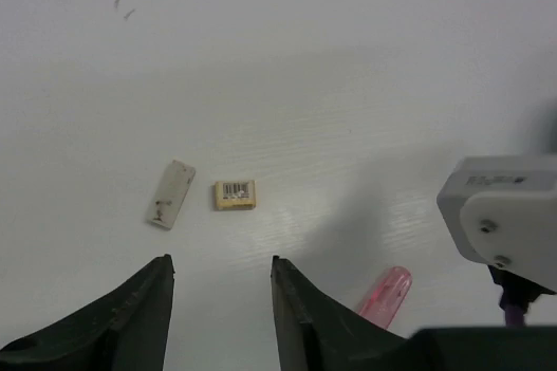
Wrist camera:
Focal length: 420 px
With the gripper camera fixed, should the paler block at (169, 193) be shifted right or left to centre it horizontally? right
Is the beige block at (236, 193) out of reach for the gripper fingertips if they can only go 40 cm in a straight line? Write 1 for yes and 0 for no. 0
